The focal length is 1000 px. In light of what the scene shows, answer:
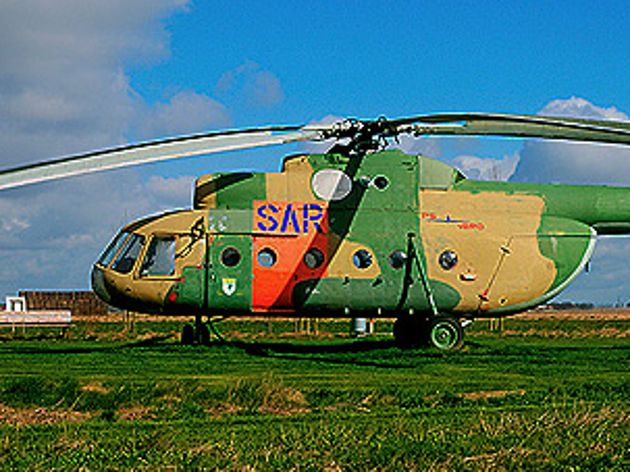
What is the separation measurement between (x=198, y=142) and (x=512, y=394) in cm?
765

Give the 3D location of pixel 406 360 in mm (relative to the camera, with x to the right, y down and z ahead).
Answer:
(2049, 2802, 22212)

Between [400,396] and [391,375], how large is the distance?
11.4ft

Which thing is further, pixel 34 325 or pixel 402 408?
pixel 34 325

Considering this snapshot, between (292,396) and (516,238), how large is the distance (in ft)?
35.7

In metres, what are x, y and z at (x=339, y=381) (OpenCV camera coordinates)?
(0.45, 2.62, 17.92)

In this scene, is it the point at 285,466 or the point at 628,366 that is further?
the point at 628,366

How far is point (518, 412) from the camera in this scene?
13.9 m

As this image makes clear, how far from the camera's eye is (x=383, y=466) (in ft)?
34.9

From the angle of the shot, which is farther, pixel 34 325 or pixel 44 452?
pixel 34 325

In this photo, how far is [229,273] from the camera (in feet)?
77.6

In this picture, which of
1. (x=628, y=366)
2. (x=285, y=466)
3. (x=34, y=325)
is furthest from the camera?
(x=34, y=325)

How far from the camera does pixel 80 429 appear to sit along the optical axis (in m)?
13.3

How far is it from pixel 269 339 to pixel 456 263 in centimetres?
1002

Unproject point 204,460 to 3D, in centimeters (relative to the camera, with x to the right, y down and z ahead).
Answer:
(-119, 244, 1090)

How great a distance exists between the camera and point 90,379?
1720cm

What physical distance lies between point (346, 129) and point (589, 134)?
5523 millimetres

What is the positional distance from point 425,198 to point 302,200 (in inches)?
118

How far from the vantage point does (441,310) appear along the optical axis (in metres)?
24.8

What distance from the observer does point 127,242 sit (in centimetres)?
2387

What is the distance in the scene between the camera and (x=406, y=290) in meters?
24.3

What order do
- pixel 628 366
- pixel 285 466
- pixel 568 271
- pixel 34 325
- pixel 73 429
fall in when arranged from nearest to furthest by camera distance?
pixel 285 466
pixel 73 429
pixel 628 366
pixel 568 271
pixel 34 325

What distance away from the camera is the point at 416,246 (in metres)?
24.1
